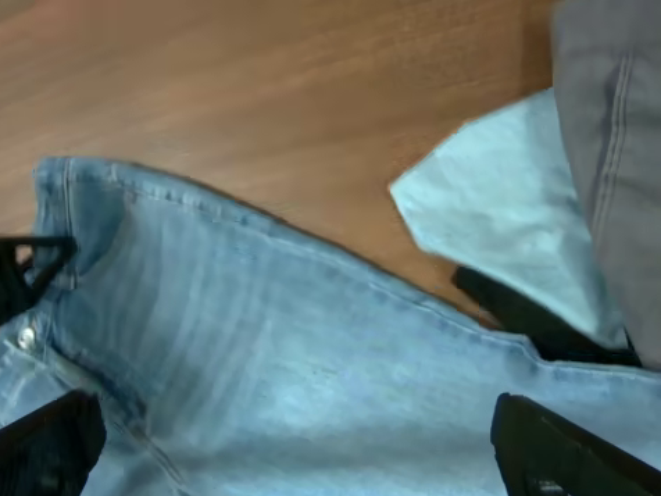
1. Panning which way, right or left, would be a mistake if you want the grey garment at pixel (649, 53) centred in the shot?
left
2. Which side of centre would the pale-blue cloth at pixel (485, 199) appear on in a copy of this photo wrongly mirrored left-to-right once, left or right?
left
